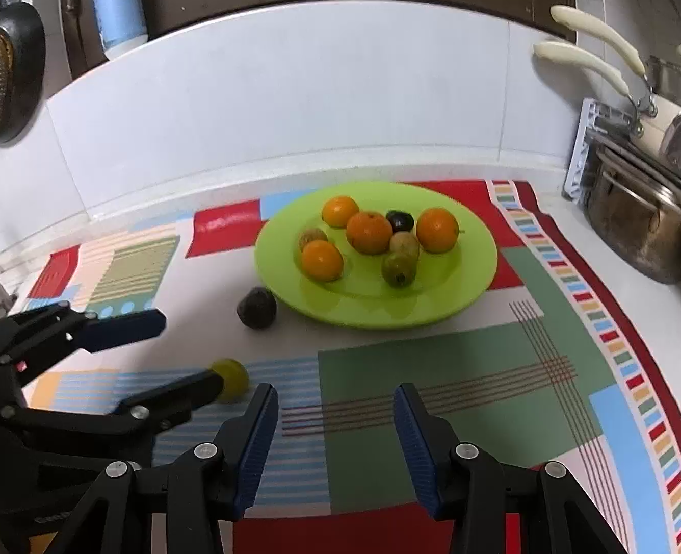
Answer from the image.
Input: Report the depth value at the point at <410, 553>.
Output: 10.7 centimetres
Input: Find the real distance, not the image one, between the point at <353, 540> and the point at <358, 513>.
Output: 1.6 centimetres
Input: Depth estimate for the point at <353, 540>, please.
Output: 11.6 centimetres
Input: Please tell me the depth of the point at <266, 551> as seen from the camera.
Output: 11.1 centimetres
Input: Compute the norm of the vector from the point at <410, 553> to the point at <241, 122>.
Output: 40.0 centimetres
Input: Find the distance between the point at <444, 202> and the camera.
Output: 32.0 centimetres
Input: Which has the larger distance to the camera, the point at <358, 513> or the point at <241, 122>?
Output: the point at <241, 122>
